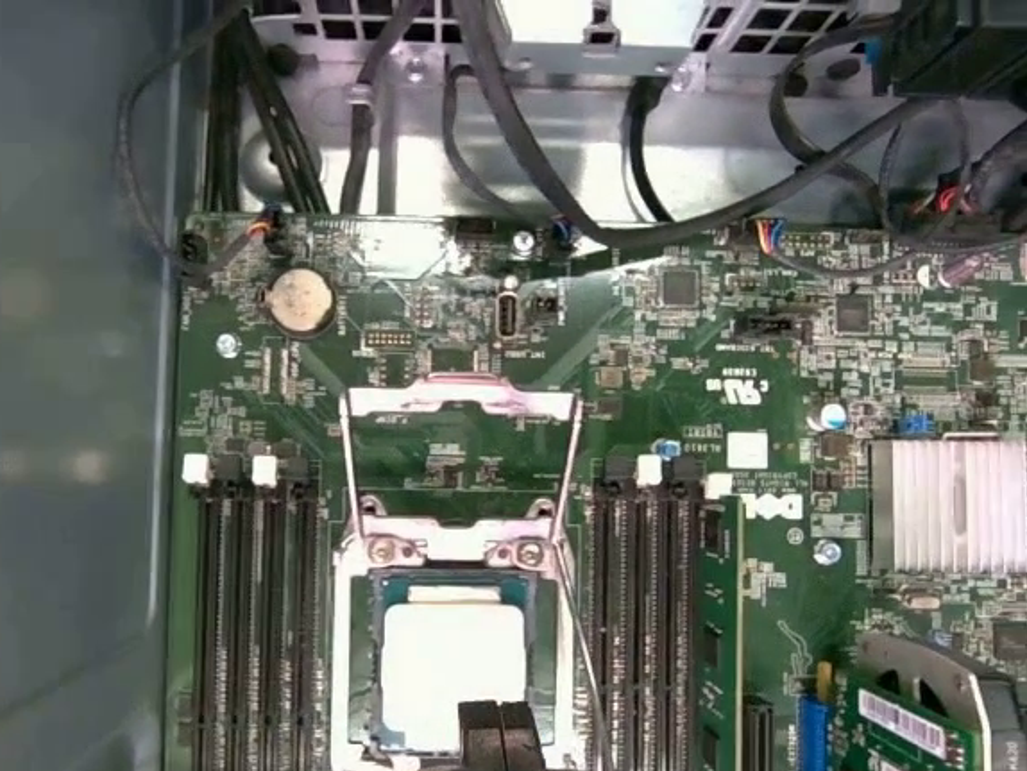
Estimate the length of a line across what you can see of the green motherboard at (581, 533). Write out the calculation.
Real span ≈ 22.7 cm
Endpoints: (170, 533), (875, 533)
Span in the image = 875 - 170 = 705 px
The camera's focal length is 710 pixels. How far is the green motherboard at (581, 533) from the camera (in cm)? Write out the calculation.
Depth = focal length * real span / span in the image = 710 * 22.7 / 705 = 22.9 cm
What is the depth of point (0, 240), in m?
0.142
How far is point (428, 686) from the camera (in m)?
0.215
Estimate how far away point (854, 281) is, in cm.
23.3
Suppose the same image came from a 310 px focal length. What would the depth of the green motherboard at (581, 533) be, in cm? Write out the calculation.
Depth = focal length * real span / span in the image = 310 * 22.7 / 705 = 10.0 cm
